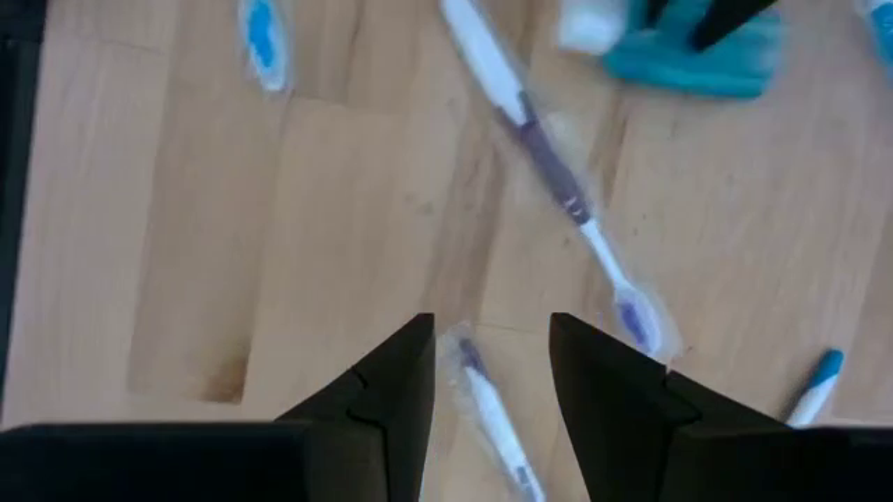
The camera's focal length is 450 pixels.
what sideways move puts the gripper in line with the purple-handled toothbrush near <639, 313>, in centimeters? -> 7.7 cm right
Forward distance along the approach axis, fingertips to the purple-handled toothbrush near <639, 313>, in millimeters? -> 87 mm
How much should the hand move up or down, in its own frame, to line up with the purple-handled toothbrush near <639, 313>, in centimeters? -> 4.2 cm down
